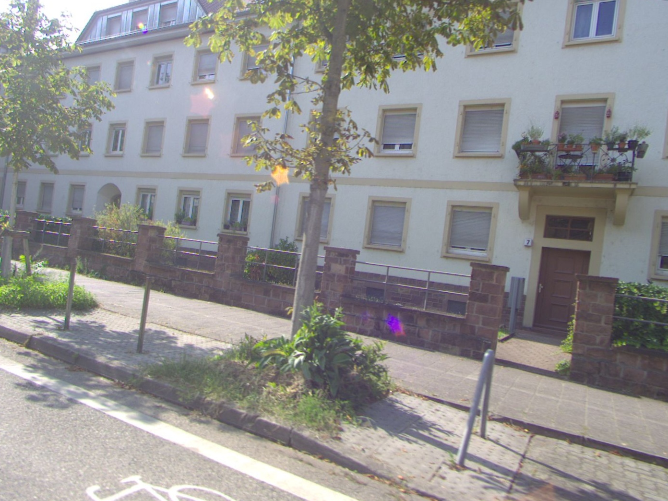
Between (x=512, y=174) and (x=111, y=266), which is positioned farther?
(x=512, y=174)

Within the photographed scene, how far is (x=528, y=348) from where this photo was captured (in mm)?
9960

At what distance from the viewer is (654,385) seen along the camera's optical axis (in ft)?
22.8

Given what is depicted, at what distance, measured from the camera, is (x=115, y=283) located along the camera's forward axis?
1214cm

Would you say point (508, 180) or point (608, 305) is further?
point (508, 180)

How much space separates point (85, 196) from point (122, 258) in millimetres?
13021

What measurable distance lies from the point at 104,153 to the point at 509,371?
2186 centimetres

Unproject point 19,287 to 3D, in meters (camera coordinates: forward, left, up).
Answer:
(7.55, 5.13, -0.58)

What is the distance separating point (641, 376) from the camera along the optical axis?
276 inches

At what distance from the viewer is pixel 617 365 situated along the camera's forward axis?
718 cm

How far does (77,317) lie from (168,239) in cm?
696

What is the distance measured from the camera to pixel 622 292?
773 cm

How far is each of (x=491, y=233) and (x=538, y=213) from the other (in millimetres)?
1354

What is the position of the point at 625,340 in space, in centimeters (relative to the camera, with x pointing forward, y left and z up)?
(738, -444, -133)

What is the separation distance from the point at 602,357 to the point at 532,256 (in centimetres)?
653

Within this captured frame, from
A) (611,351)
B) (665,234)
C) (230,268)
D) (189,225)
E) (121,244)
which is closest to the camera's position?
(611,351)

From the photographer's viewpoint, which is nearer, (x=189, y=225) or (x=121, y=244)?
(x=121, y=244)

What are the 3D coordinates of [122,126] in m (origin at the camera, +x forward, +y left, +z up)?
(22.74, 10.27, 5.79)

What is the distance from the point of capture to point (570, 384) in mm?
7115

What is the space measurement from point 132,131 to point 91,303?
51.8 feet

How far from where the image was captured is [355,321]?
923cm

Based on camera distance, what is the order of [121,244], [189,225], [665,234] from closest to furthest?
[665,234], [121,244], [189,225]

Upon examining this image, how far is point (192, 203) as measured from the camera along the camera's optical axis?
20196 mm
